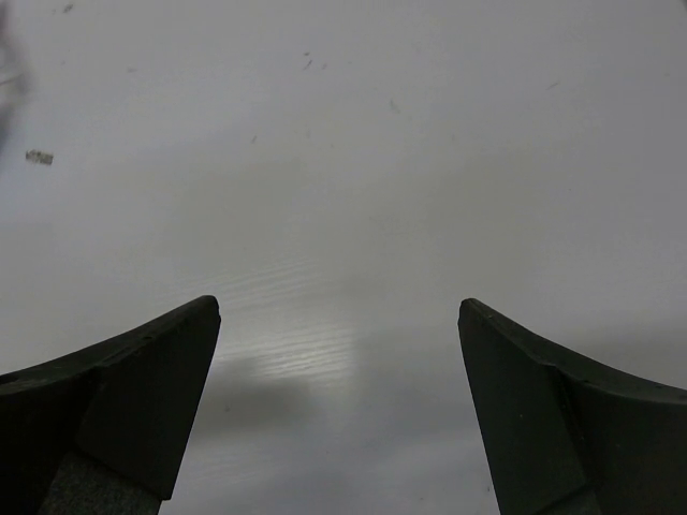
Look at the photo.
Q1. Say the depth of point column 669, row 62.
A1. 0.309 meters

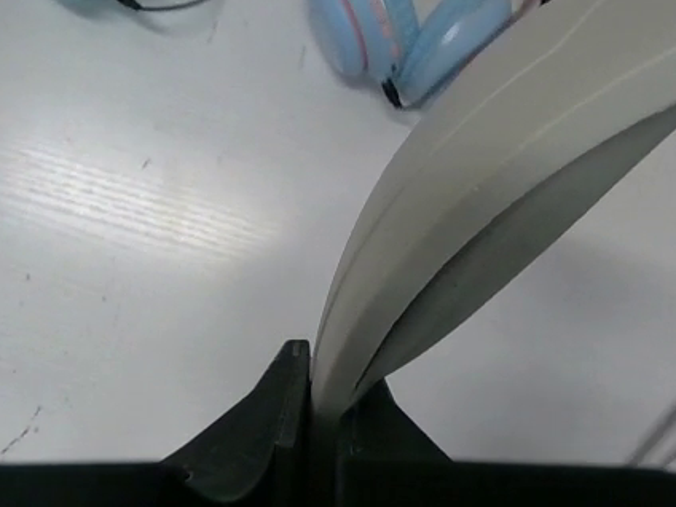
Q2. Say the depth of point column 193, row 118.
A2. 0.444 meters

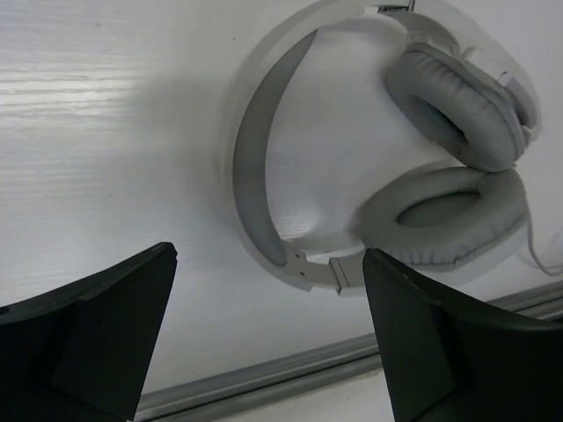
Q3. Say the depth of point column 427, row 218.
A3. 0.255 meters

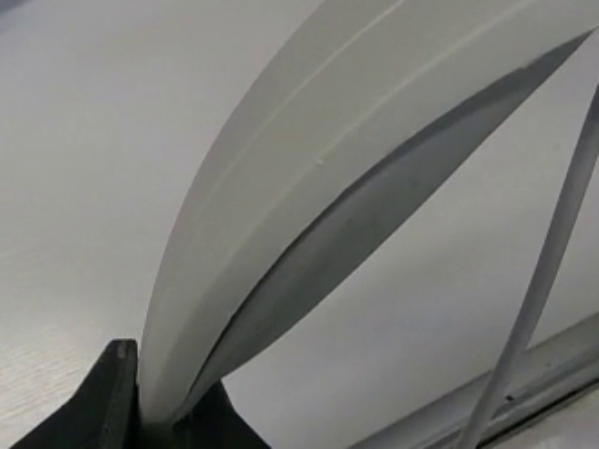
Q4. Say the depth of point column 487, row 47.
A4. 0.079 meters

